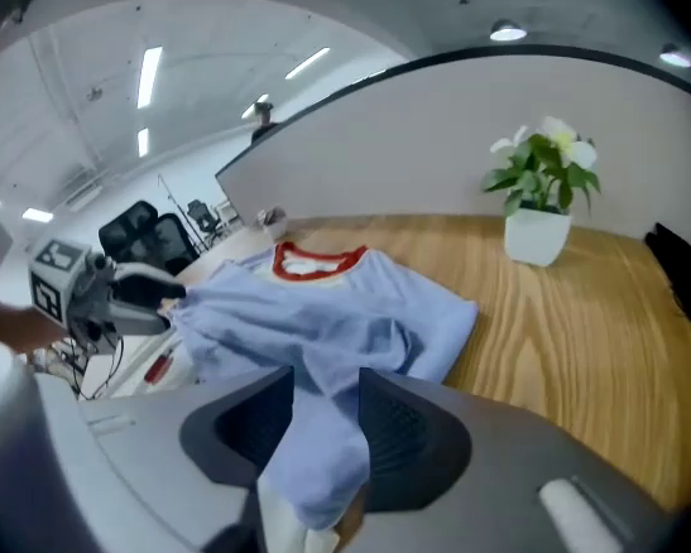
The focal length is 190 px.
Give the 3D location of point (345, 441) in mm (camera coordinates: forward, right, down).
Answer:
(101, 2, 106)

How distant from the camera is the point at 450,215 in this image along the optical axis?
0.308 m

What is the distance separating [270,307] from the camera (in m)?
0.228

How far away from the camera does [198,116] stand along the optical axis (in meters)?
3.187

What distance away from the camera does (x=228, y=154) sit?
438.6 centimetres

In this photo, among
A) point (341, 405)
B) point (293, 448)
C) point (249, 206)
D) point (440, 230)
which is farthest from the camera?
point (249, 206)

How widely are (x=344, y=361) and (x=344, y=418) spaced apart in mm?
45

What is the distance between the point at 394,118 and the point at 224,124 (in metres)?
6.450

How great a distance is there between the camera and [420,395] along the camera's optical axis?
0.207 ft

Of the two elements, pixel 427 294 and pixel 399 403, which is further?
pixel 427 294

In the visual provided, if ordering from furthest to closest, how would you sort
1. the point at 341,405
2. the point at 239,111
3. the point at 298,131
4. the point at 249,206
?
the point at 239,111 > the point at 249,206 > the point at 298,131 > the point at 341,405

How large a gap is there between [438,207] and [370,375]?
325 millimetres

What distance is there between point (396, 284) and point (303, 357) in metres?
0.123

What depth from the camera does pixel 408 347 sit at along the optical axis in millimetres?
145

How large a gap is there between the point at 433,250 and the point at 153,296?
0.390 metres

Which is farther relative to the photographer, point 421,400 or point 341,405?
point 341,405

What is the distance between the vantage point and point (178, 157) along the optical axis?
3.411 m

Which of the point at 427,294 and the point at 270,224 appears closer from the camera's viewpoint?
the point at 427,294

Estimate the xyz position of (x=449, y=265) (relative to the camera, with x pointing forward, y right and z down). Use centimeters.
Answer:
(21.7, 12.4, -1.3)

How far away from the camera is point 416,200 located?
0.330 m

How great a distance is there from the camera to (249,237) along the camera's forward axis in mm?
558

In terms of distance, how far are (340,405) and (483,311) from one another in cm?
14.9

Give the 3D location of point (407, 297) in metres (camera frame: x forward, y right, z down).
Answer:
(0.192, 0.063, 0.021)
